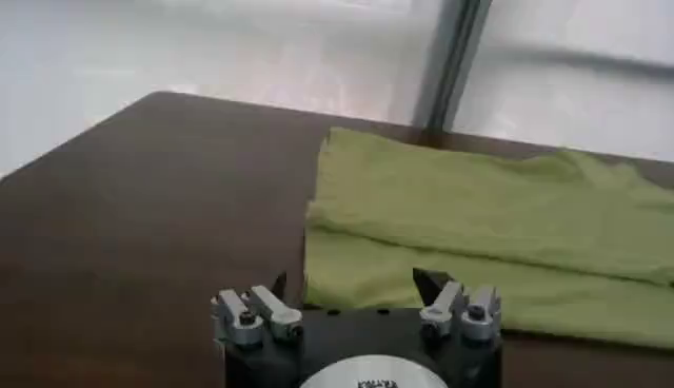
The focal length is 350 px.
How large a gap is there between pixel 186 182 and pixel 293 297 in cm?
19.5

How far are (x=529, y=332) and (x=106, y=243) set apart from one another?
33.5 cm

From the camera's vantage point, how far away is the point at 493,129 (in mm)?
822

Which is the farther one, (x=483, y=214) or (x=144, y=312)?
(x=483, y=214)

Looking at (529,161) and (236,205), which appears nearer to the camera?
(236,205)

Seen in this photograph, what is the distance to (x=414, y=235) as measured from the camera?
330 millimetres

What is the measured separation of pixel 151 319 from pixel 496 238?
306mm

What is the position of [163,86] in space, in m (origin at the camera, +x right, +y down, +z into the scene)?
(-0.372, -0.233, 0.751)

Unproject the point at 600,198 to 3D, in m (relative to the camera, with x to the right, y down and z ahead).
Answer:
(0.352, 0.006, 0.456)

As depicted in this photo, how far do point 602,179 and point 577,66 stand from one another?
0.37 metres

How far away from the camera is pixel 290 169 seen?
42.5cm

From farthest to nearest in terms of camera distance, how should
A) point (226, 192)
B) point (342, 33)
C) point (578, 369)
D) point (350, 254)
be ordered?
1. point (342, 33)
2. point (226, 192)
3. point (350, 254)
4. point (578, 369)

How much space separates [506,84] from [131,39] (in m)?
0.80

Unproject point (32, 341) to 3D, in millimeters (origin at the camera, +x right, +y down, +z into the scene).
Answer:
(-179, 86, 204)

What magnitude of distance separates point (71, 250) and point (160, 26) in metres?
0.59

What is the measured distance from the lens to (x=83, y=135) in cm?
43.5

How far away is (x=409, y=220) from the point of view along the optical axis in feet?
1.17

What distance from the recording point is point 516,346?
24.1 cm

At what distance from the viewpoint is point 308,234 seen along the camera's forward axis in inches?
12.63

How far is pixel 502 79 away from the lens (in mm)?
764

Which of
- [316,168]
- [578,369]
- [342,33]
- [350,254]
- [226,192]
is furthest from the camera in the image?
[342,33]

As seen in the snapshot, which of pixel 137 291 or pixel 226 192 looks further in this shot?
pixel 226 192

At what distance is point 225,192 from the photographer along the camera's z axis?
1.197 ft
